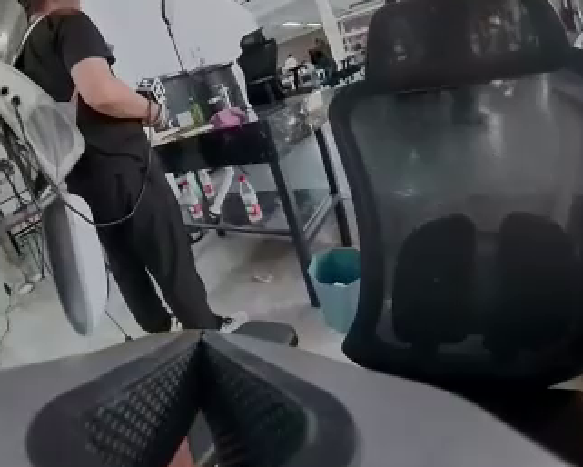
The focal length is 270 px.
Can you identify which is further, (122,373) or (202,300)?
(202,300)

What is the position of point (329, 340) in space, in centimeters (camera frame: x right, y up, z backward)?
(16.4, -43.2, -112.9)

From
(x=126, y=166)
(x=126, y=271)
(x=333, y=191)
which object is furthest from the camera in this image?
(x=333, y=191)

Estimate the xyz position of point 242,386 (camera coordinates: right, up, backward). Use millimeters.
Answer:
(-13, -50, -84)

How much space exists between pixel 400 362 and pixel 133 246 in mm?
844

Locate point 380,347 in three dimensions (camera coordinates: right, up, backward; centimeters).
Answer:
(18.1, -22.5, -54.9)

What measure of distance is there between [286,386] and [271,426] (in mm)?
14

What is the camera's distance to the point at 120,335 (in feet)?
4.307

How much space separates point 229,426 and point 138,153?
0.861 meters

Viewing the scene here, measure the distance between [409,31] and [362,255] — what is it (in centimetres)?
41.7

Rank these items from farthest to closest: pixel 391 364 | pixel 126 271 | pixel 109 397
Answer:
pixel 126 271 → pixel 391 364 → pixel 109 397

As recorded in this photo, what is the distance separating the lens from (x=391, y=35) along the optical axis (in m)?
0.431

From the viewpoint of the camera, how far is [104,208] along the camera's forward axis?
2.366 feet

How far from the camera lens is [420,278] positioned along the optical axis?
49.7cm

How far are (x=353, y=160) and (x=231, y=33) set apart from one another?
14.539 ft

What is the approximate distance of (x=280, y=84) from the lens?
2.302 m

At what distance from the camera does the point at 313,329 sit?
3.907 feet

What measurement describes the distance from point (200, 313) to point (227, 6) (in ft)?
16.329

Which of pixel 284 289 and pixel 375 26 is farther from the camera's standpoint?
pixel 284 289

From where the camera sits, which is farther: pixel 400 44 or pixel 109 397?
pixel 400 44

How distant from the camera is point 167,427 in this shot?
3.16 inches

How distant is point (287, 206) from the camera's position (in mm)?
1034

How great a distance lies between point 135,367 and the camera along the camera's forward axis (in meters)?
0.070
